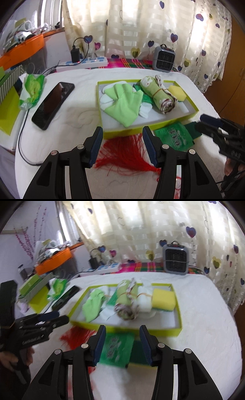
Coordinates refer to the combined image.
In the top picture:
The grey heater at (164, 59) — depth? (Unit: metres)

Its depth is about 0.396m.

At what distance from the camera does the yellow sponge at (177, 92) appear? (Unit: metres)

Looks like 0.259m.

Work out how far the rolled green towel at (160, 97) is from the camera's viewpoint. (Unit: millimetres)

206mm.

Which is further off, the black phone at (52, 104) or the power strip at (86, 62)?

the power strip

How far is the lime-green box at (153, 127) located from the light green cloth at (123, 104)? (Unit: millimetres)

About 77mm.

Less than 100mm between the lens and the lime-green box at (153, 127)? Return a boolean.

False

